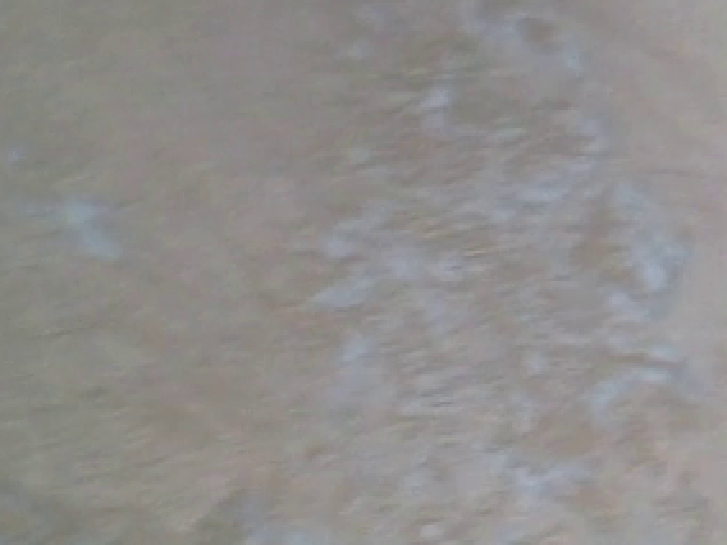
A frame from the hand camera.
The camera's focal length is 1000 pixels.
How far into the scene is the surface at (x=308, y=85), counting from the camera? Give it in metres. 0.141 metres
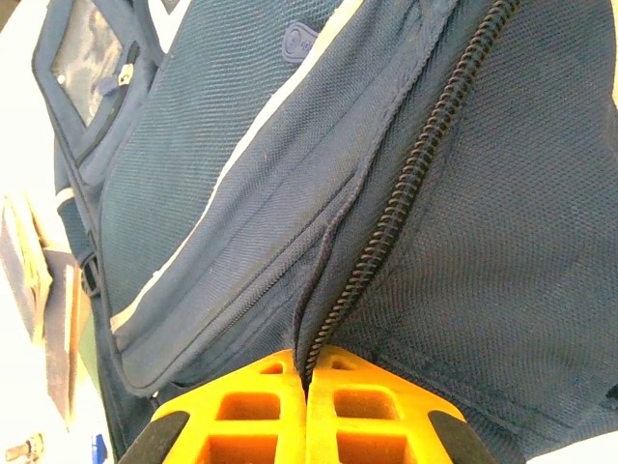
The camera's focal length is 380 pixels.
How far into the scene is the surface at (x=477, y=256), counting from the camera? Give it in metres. 0.102 metres
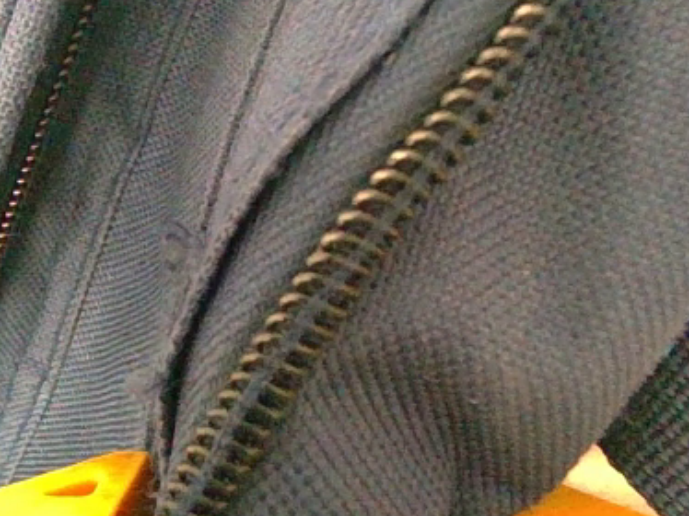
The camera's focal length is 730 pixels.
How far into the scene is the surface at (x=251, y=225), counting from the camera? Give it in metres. 0.062 metres
